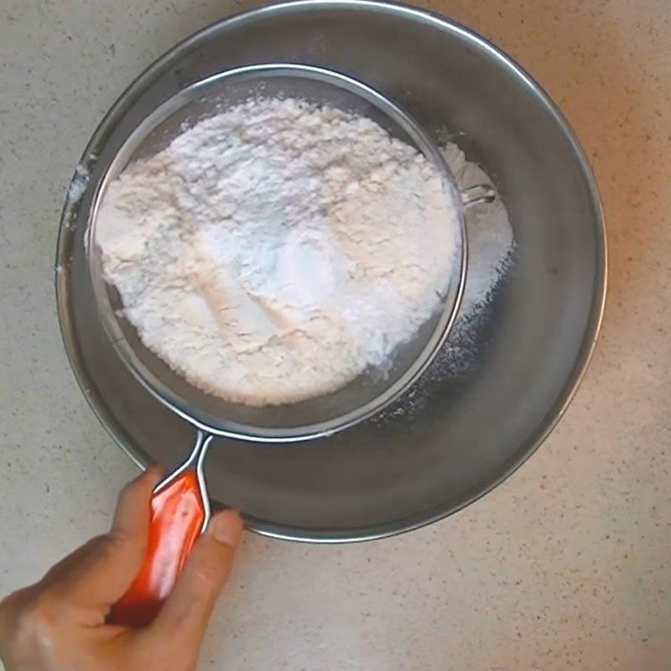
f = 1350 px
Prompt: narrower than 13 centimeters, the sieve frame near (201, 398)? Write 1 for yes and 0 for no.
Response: 0

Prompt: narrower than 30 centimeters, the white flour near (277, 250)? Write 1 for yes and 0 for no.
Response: 1

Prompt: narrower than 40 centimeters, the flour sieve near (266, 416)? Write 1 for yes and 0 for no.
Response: 1

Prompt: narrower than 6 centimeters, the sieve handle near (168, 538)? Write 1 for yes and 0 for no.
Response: 1

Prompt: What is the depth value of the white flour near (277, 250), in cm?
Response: 68

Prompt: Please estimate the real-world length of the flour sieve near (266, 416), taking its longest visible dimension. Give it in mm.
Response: 306

